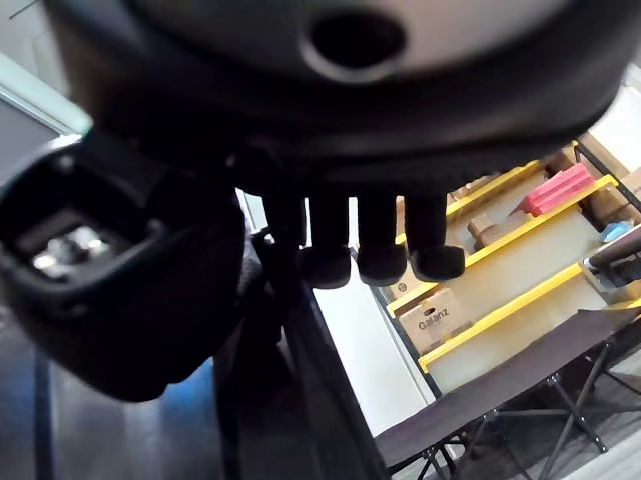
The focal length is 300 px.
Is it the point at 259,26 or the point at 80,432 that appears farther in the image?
the point at 80,432

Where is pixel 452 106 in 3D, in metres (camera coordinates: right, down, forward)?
(0.021, -0.023, 0.051)

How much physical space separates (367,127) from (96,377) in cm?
7.7

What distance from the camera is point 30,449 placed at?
0.10m

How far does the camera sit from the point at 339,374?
0.09 m

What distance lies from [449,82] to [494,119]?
0.036ft

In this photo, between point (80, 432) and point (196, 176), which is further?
point (80, 432)

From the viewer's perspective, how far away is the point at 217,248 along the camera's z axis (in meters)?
0.07

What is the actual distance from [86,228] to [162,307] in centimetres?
2.1

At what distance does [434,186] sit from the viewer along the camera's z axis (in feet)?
0.22

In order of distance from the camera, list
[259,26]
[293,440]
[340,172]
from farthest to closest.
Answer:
[293,440]
[340,172]
[259,26]

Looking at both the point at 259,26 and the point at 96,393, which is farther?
the point at 96,393

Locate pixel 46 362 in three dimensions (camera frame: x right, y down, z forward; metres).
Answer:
(-0.102, 0.043, 0.108)

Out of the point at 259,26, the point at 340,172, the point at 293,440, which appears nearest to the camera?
the point at 259,26

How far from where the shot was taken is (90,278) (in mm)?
56

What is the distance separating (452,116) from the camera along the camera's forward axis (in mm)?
52

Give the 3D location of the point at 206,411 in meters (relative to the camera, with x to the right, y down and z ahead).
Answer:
(-0.037, 0.051, 0.093)

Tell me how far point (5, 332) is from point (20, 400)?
0.086ft

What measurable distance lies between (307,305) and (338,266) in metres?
0.03

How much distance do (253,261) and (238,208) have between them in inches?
0.98

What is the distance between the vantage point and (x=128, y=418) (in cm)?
9.8

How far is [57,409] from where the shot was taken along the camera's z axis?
102 millimetres

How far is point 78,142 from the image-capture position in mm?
56
